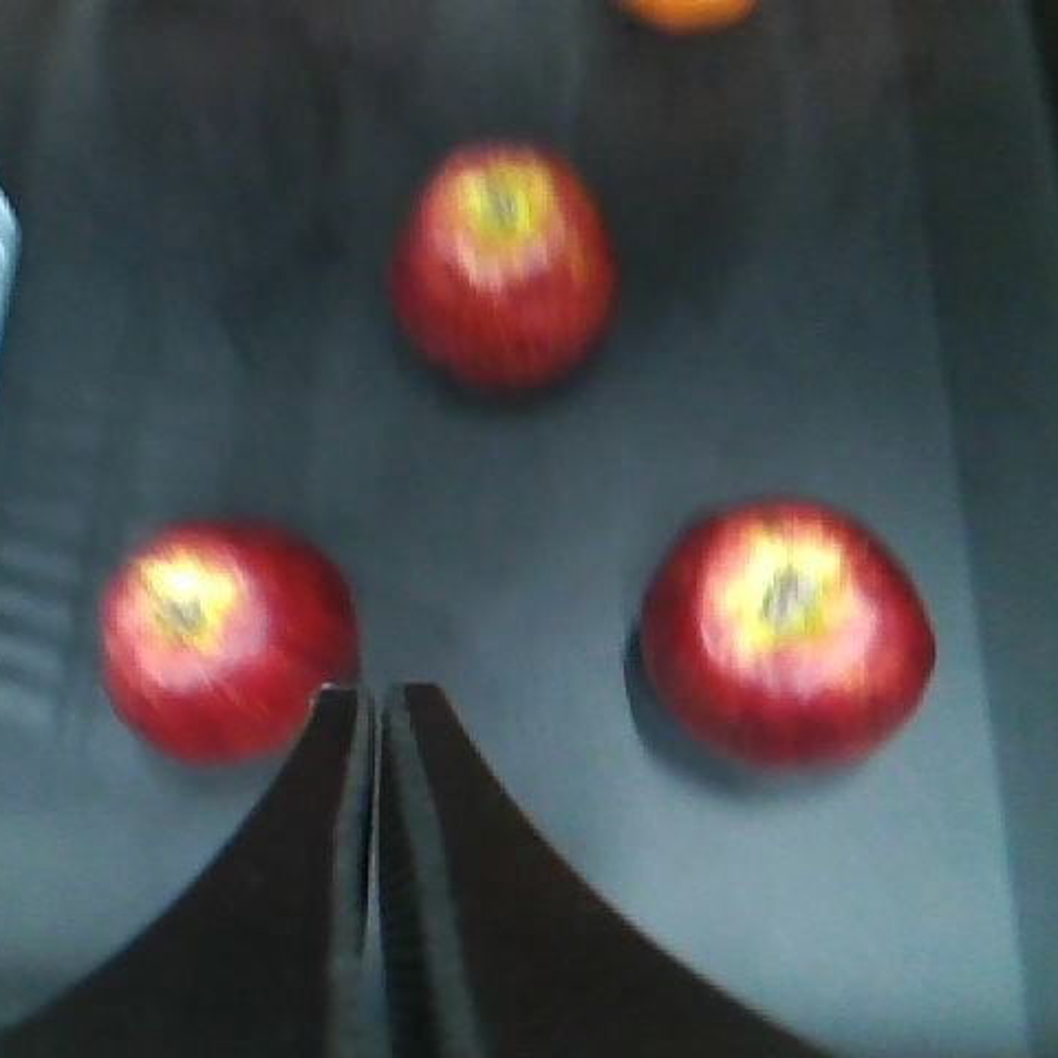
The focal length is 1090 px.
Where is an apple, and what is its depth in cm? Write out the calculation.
Position in the image: (783, 627)
Edges: (691, 730), (878, 543)
Size in pixels = √((878 - 691)² + (730 - 543)²) = 264 px
Actual size ≈ 6.8 cm
Depth = focal length × actual size / size in pixels = 1090 × 6.8 / 264 = 28.1 cm
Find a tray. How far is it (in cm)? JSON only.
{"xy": [827, 186], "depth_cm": 39.3}
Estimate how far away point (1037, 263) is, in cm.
36.9
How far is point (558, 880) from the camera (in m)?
0.080
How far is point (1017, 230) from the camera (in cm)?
37.4
